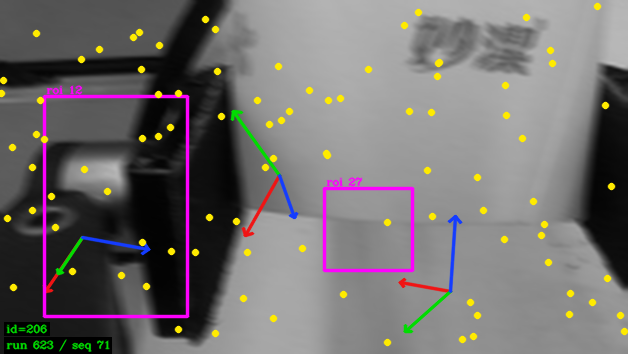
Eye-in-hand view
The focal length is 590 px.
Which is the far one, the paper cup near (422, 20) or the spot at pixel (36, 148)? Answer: The spot at pixel (36, 148)
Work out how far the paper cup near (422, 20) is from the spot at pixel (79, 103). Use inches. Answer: ~60.5 inches
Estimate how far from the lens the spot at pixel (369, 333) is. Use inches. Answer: ~7.9 inches
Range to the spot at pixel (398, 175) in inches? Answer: ~2.9 inches
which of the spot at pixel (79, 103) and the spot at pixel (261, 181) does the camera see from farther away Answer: The spot at pixel (79, 103)
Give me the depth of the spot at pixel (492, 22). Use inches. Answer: ~2.7 inches
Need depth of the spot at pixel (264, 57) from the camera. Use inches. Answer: ~3.1 inches
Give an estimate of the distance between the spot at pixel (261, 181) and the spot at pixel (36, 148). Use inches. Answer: ~55.3 inches
